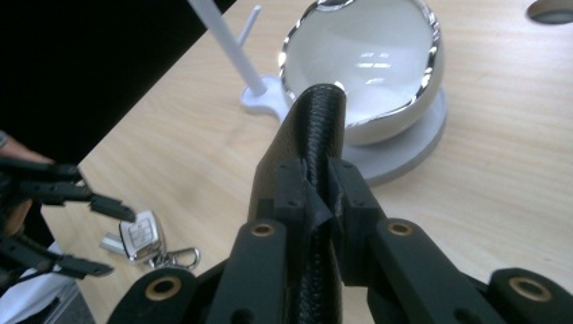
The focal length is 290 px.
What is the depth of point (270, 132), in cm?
36.0
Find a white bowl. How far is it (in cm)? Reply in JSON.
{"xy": [361, 45], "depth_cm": 25.3}
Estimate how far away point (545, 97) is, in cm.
24.8
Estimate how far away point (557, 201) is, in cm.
20.4
